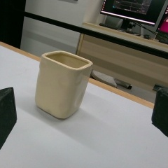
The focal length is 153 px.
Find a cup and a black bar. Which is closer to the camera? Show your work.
Cup: at (63, 87), depth: about 25.2 cm
Black bar: at (131, 45), depth: about 104.0 cm
Compare the depths: 25.2 < 104.0
Answer: cup
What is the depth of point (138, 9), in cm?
154.3
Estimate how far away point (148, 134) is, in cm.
30.5
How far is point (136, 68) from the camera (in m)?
1.338
